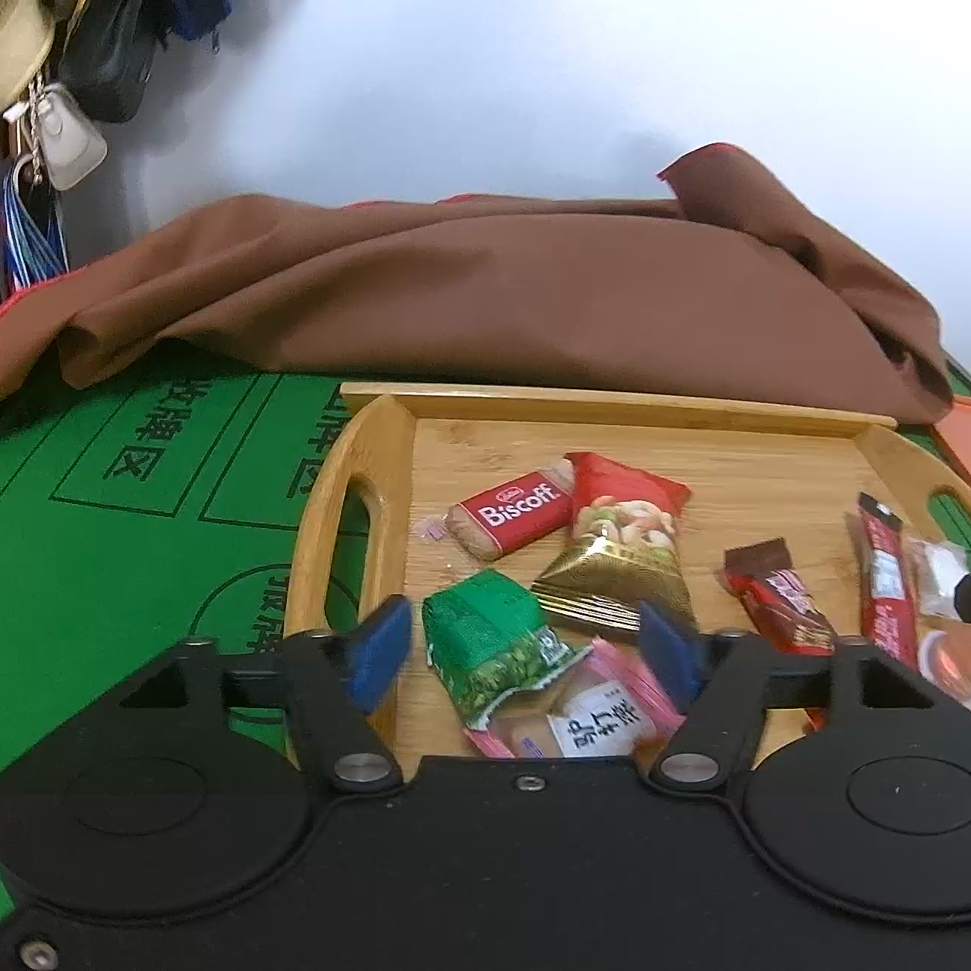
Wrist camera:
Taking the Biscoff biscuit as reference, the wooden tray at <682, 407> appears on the right side in the photo.
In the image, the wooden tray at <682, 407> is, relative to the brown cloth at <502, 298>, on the right.
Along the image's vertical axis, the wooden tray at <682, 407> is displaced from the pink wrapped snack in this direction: up.
